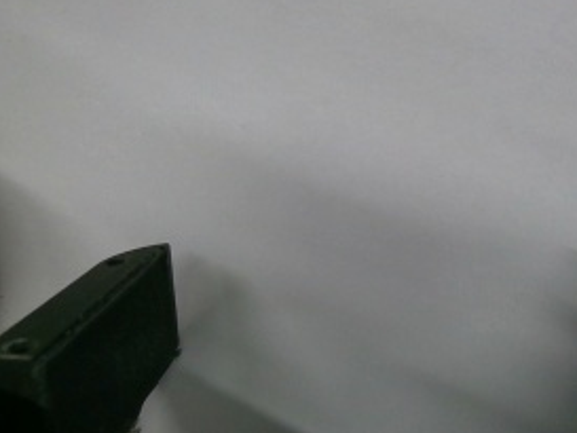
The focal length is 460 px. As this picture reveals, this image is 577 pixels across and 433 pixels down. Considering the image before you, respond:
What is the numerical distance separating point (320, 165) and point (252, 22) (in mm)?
56

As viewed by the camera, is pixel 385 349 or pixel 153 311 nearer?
pixel 153 311

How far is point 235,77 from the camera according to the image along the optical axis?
14.2 centimetres

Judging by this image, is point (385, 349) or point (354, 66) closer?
point (385, 349)

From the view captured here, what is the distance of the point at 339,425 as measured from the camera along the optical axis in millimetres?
109

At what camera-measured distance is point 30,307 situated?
0.422ft

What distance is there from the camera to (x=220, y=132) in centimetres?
13.7

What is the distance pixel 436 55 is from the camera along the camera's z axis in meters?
0.137

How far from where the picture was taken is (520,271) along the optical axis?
0.374ft

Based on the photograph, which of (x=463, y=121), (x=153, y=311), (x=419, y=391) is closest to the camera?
(x=153, y=311)

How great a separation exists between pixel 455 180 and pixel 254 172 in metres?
0.056

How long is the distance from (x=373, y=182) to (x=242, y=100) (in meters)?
0.047

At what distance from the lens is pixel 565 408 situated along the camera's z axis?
0.102 m

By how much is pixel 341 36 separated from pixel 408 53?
0.022 meters

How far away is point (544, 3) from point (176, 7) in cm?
12.0

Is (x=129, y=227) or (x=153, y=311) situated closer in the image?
(x=153, y=311)

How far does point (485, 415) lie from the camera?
0.105 meters

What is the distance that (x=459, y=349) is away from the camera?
0.110 m

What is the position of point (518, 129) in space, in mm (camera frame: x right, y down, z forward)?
(67, -25, 126)

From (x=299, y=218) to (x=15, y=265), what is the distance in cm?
7.7

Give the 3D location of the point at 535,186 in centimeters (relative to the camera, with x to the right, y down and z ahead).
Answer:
(6.9, -0.8, 12.0)

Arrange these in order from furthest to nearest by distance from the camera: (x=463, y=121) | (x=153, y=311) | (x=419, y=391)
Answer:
(x=463, y=121) → (x=419, y=391) → (x=153, y=311)

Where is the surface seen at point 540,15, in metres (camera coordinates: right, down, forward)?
(0.080, -0.064, 0.139)
